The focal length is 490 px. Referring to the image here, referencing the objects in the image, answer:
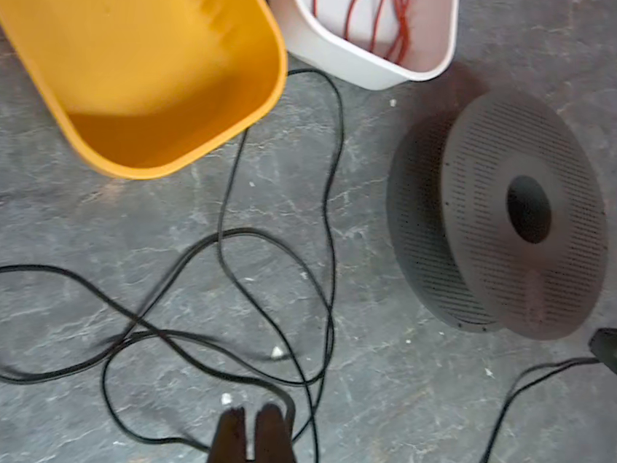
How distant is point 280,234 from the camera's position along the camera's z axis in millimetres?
398

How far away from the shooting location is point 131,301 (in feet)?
1.100

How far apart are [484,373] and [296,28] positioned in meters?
0.337

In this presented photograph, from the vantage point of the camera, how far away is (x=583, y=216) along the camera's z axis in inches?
19.04

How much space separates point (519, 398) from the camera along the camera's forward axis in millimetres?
515

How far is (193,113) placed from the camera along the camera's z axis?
36.0 cm

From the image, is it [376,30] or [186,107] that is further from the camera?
[376,30]

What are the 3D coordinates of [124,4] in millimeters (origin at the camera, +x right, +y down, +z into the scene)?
(-140, -161, 342)

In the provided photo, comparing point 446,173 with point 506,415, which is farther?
point 506,415

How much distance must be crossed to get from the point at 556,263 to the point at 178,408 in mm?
331

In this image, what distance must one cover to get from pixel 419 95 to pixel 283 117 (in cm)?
15.9

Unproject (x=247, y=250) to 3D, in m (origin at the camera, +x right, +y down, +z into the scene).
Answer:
(-0.049, 0.012, 0.383)

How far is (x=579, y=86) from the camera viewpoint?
24.68 inches

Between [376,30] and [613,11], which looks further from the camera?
[613,11]

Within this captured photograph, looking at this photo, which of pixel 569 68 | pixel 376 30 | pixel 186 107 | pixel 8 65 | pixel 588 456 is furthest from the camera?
pixel 569 68

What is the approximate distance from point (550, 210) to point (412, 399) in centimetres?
19.5

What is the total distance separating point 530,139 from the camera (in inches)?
18.10

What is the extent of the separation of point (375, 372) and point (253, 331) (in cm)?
11.5

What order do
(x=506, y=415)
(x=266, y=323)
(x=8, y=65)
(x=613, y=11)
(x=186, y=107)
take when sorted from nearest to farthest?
(x=8, y=65)
(x=186, y=107)
(x=266, y=323)
(x=506, y=415)
(x=613, y=11)

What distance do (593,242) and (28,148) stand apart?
1.572 ft

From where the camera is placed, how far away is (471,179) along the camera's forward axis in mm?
417

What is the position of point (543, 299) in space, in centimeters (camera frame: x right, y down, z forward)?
(18.8, 4.8, 44.3)

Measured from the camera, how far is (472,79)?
531 mm
